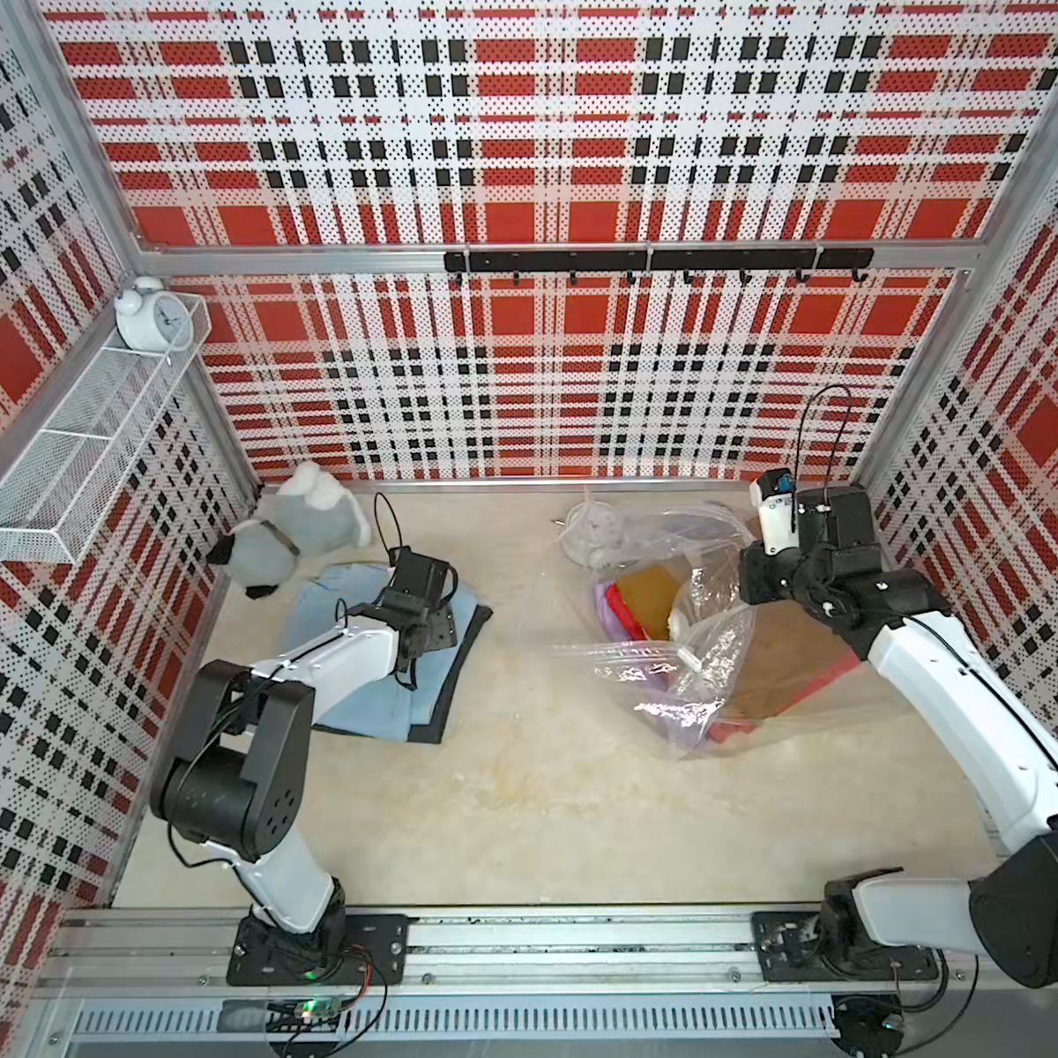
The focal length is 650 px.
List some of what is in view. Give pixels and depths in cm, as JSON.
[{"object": "white alarm clock on shelf", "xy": [150, 318], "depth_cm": 81.1}, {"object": "white wire mesh shelf", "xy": [51, 507], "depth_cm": 69.8}, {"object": "grey white plush toy", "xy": [314, 510], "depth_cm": 107.8}]
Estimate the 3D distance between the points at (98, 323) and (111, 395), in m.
0.10
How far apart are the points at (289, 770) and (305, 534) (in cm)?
64.2
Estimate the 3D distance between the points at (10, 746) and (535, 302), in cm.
87.7
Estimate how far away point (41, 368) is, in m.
0.76
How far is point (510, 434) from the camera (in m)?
1.22
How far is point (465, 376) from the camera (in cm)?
110.9
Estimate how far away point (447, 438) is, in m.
1.23
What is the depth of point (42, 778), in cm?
74.8
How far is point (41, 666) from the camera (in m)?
0.75
